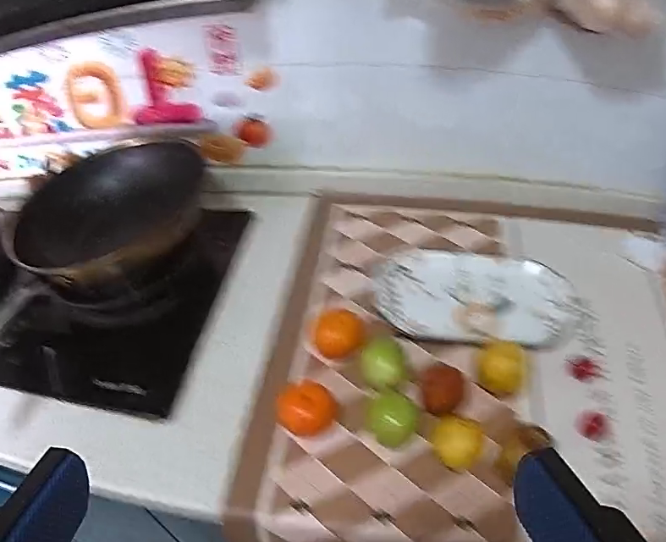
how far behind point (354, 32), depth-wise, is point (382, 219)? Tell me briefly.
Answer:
About 135 mm.
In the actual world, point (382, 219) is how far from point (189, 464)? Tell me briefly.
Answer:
Somewhere around 480 mm.
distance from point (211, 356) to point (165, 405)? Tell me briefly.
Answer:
About 89 mm, straight-line.
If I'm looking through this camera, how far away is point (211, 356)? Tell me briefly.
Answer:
Around 637 mm.
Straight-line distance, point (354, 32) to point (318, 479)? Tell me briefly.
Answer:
Roughly 588 mm in a straight line.
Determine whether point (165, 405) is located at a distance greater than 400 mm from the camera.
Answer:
Yes.
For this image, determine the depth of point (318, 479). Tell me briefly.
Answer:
The camera is 512 mm from point (318, 479).
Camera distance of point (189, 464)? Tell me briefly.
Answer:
It's 527 mm away.
